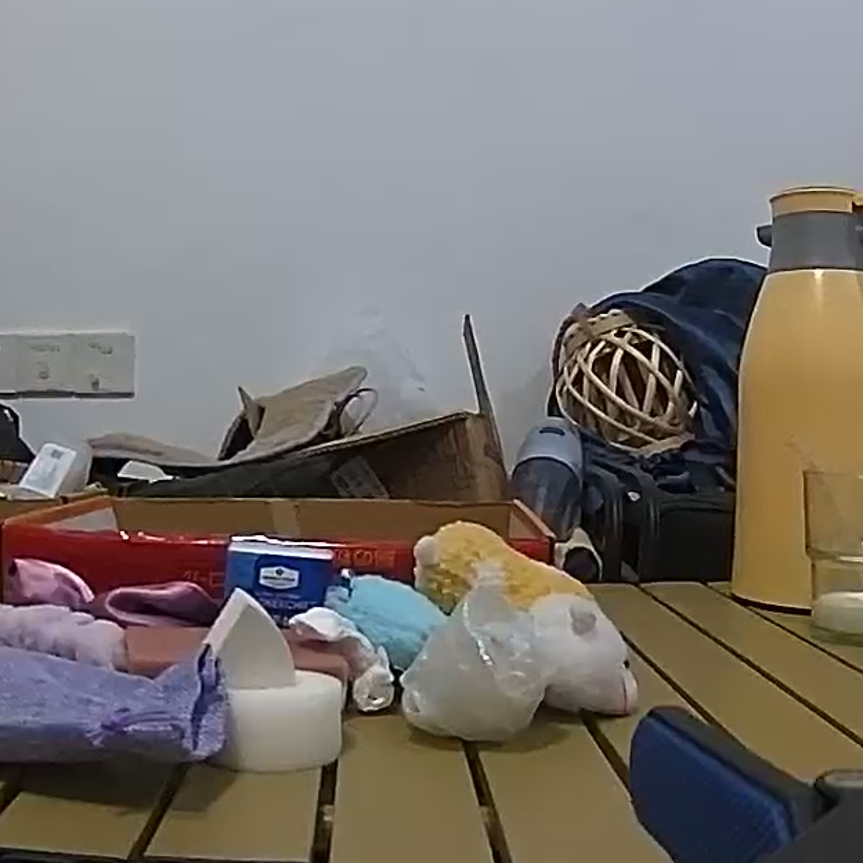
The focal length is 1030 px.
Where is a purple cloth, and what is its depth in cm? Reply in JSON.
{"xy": [22, 706], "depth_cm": 35.7}
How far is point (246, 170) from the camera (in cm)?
136.2
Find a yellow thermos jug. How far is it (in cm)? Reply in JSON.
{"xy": [830, 381], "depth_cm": 63.7}
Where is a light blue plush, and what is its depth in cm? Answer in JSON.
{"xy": [383, 611], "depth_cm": 48.2}
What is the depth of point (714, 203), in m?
1.321
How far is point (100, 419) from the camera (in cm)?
139.7
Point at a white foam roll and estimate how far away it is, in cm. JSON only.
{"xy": [284, 725], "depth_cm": 39.6}
